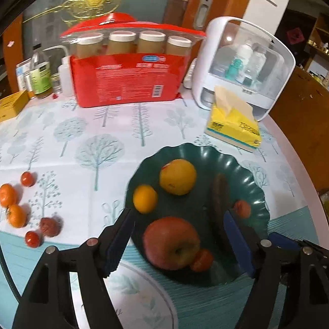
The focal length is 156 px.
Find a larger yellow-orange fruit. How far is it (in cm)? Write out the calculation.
Pixel: (178, 176)
Endpoints: (161, 168), (194, 185)
Apparent size = sqrt((194 - 161)^2 + (185 - 168)^2) = 37 px
Physical size: about 5.5 cm
Distance = focal length * physical size / apparent size = 156 * 5.5 / 37 = 23.2 cm
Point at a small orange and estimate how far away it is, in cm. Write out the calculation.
Pixel: (145, 198)
Endpoints: (145, 184), (145, 213)
Apparent size = 213 - 184 = 29 px
Physical size: about 4.0 cm
Distance = focal length * physical size / apparent size = 156 * 4.0 / 29 = 21.5 cm
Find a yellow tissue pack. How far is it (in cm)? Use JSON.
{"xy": [234, 128], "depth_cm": 32.8}
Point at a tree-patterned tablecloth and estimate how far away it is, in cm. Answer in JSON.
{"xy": [81, 141], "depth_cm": 27.5}
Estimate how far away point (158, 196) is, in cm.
24.1
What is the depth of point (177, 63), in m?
0.303
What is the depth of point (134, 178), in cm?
22.7
